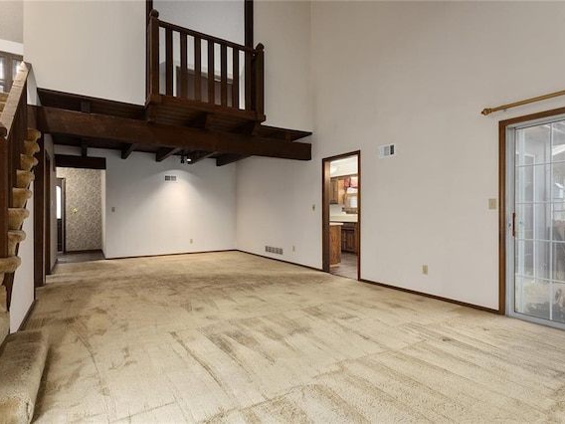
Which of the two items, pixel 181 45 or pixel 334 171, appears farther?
pixel 334 171

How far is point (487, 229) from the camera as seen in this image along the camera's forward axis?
12.0 ft

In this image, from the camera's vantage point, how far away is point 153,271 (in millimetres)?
5948

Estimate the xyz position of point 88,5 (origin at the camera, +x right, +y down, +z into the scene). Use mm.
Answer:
(-2598, -2752, 4189)

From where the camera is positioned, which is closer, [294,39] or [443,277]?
[443,277]

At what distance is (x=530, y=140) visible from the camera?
3.44 metres

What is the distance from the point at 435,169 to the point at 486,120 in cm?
76

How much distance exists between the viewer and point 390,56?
4.68 m

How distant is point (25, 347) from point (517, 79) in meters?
4.90

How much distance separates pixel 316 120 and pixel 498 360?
4.58m

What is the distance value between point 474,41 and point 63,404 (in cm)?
495

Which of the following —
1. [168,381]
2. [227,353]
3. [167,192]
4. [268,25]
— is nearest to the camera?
[168,381]

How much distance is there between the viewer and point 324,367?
7.54ft

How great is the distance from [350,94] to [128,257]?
6.20 metres

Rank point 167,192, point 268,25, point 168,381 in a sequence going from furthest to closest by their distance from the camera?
point 167,192 → point 268,25 → point 168,381

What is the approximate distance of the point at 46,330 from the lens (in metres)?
2.78

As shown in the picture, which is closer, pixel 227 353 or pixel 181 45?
pixel 227 353

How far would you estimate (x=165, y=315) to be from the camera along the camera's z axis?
3.41 m

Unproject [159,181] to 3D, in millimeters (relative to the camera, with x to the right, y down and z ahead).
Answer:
(-3180, -781, 8186)

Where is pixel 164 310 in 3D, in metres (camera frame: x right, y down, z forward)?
(-1.34, 1.11, 3.59)

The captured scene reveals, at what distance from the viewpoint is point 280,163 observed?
728cm

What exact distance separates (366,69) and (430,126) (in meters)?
1.51

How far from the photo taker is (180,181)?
850 centimetres
